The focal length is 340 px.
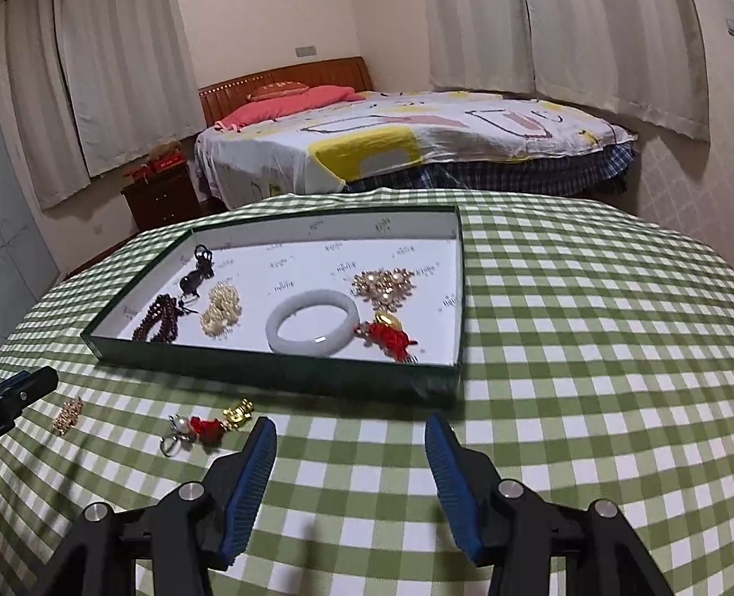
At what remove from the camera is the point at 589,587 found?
4.1cm

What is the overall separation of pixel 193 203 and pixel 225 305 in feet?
6.920

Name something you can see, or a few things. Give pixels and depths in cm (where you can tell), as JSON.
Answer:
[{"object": "white bangle", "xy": [313, 323]}, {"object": "gold brooch", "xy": [385, 286], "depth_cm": 26.5}, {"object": "green-and-white checked cloth", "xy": [611, 376], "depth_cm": 17.8}, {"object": "ring", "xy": [180, 427]}, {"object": "dark green tray", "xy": [271, 370], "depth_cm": 19.3}, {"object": "red-and-gold charm", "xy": [388, 337], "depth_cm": 21.7}]

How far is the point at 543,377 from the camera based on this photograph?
187mm

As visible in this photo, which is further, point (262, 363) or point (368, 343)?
point (368, 343)

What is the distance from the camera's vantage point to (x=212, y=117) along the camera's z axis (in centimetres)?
204.5

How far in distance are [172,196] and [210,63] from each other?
43.34 inches

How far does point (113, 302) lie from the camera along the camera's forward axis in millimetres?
284

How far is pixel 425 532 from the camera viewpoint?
0.125 metres

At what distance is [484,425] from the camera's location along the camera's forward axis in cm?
16.8

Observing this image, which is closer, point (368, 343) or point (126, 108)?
point (368, 343)

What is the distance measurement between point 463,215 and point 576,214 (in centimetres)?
20.3

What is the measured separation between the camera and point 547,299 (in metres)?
0.247

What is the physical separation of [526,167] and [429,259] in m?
0.689

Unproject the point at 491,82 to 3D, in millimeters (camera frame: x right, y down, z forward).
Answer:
(681, -1188, 1505)

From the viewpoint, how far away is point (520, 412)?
0.170 metres

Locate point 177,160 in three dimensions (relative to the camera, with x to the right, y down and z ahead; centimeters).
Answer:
(-118.8, -92.6, 184.4)

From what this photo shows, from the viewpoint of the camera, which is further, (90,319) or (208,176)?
(208,176)
